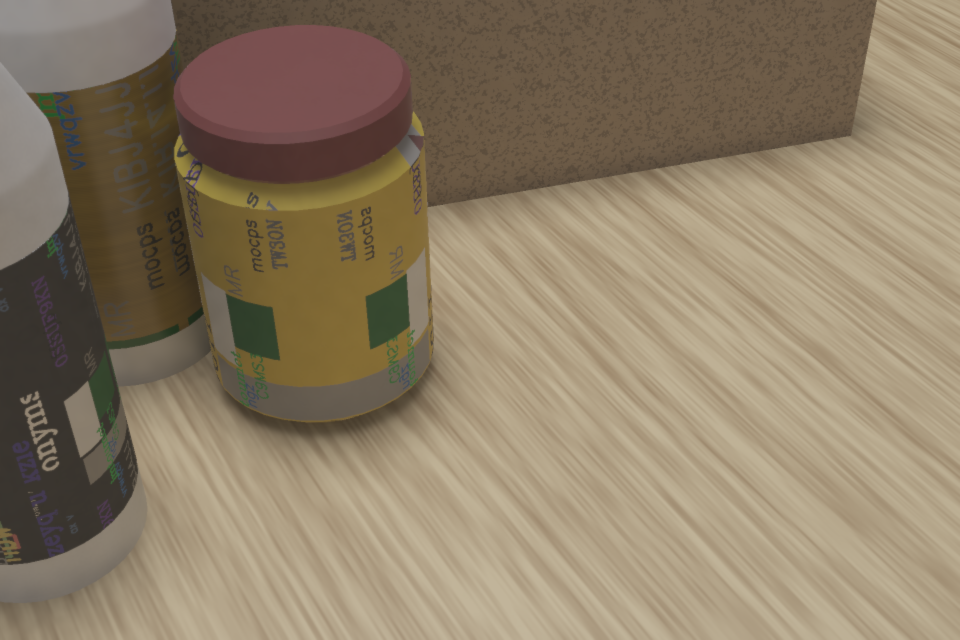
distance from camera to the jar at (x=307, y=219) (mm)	332
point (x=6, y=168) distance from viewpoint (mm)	268
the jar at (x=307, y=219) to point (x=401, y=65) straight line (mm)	50
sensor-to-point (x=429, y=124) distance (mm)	450
